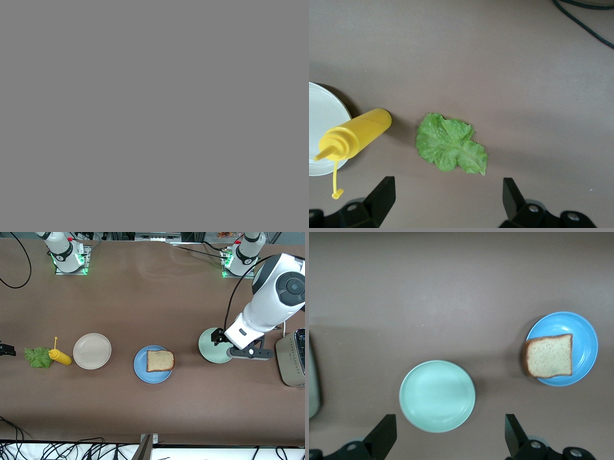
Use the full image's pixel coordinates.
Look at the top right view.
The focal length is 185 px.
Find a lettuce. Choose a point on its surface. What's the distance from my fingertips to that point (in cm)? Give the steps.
Where the fingertips would meet: at (450, 181), depth ~ 16.4 cm
Lettuce: at (451, 148), depth ~ 37.3 cm
Ahead = object depth - fingertip depth = 37.3 - 16.4 = 20.9 cm
Right of the fingertips ~ -1.2 cm
Down from the fingertips ~ 0.9 cm
Distance = sqrt(ahead**2 + right**2 + down**2) = sqrt(20.9**2 + (-1.2)**2 + 0.9**2) = 21.0 cm
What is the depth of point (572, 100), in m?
0.359
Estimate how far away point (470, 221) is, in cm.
42.7
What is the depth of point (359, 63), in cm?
35.3
